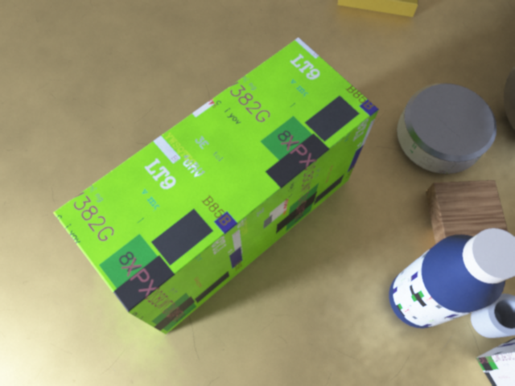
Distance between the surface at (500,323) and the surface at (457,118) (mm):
185 mm
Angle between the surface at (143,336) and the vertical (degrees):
90°
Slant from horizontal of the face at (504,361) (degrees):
90°
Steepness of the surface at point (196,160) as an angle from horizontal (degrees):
0°
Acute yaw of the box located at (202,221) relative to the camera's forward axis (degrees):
49°
